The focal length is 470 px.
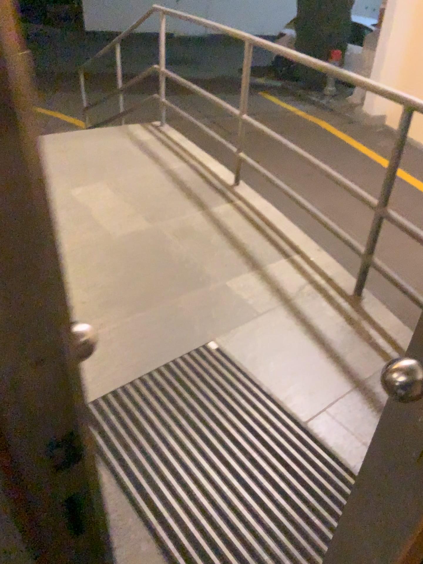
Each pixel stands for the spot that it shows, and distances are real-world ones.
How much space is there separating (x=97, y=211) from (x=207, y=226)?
0.70m

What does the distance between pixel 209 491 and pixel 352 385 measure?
72 centimetres

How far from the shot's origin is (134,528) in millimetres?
1358

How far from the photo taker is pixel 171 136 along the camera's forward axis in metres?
4.05

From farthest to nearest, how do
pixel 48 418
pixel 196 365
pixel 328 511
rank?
1. pixel 196 365
2. pixel 328 511
3. pixel 48 418

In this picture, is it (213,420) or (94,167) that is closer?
(213,420)

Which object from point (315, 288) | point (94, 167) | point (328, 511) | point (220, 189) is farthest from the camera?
point (94, 167)

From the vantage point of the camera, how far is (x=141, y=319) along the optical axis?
211 centimetres

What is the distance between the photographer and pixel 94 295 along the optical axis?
87.2 inches

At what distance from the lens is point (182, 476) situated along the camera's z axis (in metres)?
1.50

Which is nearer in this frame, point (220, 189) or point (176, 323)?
point (176, 323)

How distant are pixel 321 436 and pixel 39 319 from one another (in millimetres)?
1523

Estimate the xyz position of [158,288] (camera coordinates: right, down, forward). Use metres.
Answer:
(-0.25, 0.06, 2.30)

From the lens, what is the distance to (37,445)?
1.25 ft

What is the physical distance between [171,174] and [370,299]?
1.77m

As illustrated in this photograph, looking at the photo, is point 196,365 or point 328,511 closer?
point 328,511

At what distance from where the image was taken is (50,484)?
41cm

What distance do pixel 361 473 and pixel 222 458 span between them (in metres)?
0.90

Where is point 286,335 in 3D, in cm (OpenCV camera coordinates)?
(33, 26, 207)

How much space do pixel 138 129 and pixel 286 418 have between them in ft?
10.5

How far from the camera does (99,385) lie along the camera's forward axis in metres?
1.81

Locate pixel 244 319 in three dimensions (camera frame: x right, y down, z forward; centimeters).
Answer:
(15, 20, 215)

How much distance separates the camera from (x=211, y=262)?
99.2 inches
